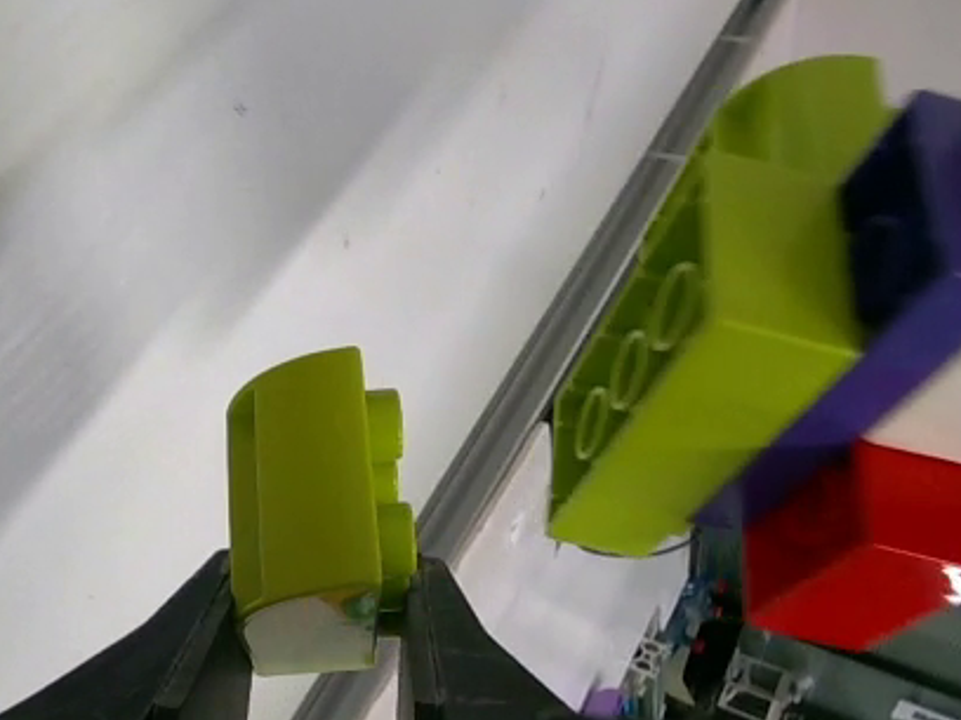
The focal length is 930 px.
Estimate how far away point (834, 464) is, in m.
0.129
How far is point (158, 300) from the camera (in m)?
0.215
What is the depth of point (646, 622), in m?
0.881
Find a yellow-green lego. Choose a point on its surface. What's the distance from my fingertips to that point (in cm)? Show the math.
Where the fingertips would meet: pixel (308, 577), depth ≈ 14.9 cm
Yellow-green lego: pixel (323, 525), depth ≈ 11.2 cm
Ahead = object depth - fingertip depth = 11.2 - 14.9 = -3.7 cm
Right of the fingertips ≈ 0.3 cm
Down from the fingertips ≈ -1.0 cm
Total distance = √(ahead² + right² + down²) = √((-3.7)² + 0.3² + (-1.0)²) = 3.8 cm
